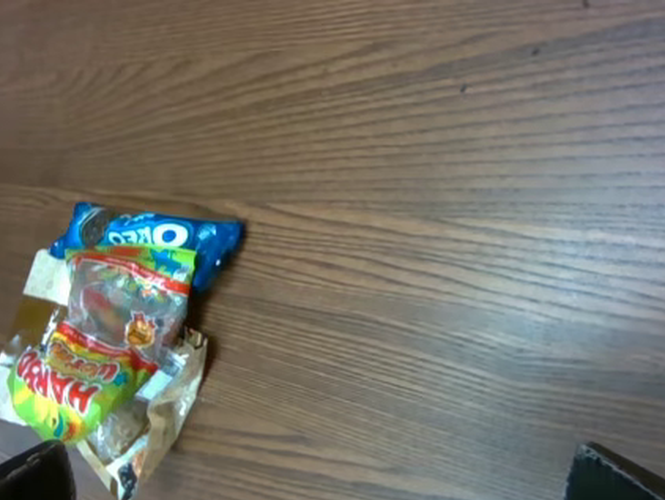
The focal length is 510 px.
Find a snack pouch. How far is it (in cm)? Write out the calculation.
Position in the image: (78, 376)
Opposite edges: (64, 317), (157, 365)
Size in pixels = sqrt((157 - 64)**2 + (365 - 317)**2) = 105 px
Real size ~ 7.9 cm
Depth = focal length * real size / size in pixels = 510 * 7.9 / 105 = 38.4 cm
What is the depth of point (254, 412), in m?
0.389
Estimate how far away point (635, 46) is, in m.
0.283
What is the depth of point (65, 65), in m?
0.531
